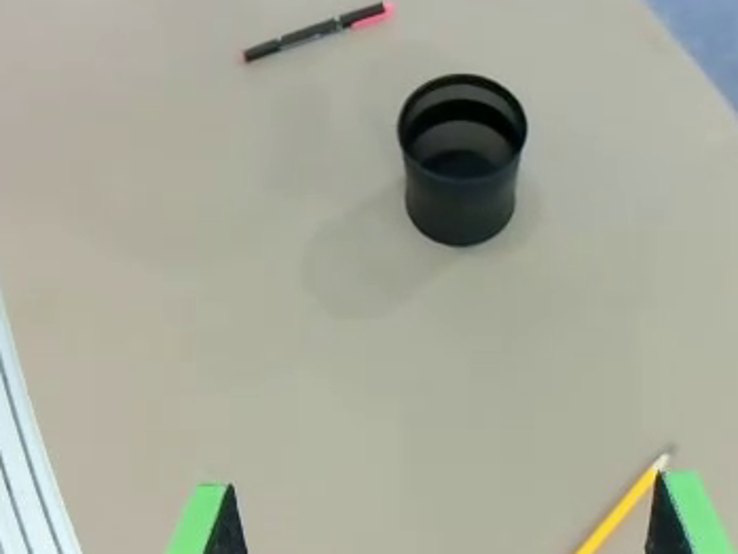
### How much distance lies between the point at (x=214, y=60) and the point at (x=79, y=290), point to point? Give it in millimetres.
228 mm.

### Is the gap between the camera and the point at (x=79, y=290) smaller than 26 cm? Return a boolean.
False

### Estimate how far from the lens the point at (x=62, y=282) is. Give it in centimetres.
57.3 cm.

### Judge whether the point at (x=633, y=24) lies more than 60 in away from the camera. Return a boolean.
False

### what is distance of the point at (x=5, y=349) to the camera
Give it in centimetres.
70.5 cm.

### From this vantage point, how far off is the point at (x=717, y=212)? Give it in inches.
21.4 in.

